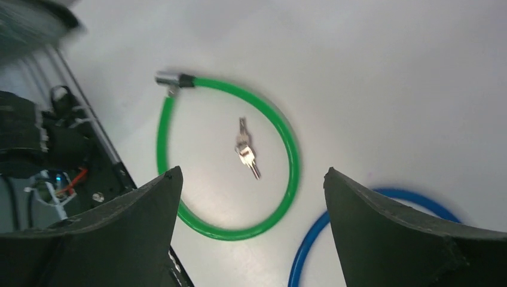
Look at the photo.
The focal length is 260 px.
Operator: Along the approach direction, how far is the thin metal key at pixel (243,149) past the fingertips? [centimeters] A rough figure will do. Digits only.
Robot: 13
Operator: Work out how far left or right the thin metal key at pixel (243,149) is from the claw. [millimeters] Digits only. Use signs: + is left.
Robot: 14
